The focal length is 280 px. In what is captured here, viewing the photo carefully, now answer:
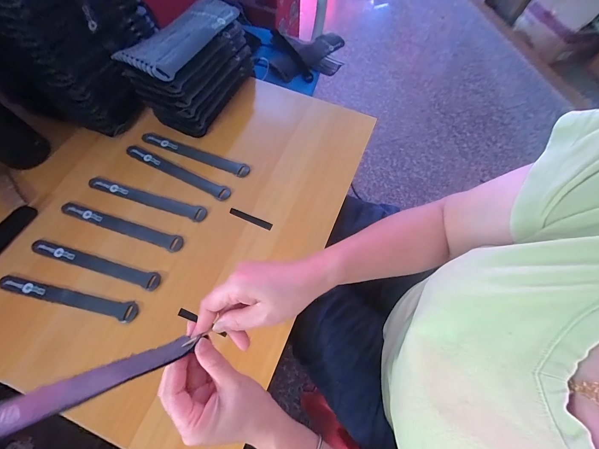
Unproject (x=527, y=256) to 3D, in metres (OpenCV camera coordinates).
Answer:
(0.176, 0.025, 0.216)

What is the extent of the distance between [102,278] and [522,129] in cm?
232.4

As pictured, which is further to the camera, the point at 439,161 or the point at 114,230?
the point at 439,161

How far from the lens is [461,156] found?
1.410 metres

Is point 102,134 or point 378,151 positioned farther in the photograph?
point 378,151

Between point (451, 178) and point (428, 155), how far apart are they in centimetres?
15.0

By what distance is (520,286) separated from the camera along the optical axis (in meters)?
0.210

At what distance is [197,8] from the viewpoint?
49.5 cm

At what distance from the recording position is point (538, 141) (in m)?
1.740

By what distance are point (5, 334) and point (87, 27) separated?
0.458 m

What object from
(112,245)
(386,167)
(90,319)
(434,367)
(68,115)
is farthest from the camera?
(386,167)

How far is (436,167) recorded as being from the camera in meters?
1.287

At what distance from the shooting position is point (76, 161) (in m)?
0.493

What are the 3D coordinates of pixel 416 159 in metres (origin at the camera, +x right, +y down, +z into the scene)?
(0.538, -0.298, 1.284)

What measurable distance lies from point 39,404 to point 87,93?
45.3 centimetres

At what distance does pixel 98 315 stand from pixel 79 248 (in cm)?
11.1

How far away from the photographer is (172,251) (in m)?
0.417

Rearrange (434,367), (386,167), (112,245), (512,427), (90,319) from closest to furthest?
(512,427) < (434,367) < (90,319) < (112,245) < (386,167)

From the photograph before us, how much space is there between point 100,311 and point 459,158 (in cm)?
153.2

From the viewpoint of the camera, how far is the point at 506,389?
0.202 m

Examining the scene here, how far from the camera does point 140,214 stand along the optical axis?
0.440 m

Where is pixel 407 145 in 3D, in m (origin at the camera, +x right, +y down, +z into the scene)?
(0.510, -0.374, 1.318)

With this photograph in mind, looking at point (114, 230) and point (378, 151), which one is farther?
point (378, 151)
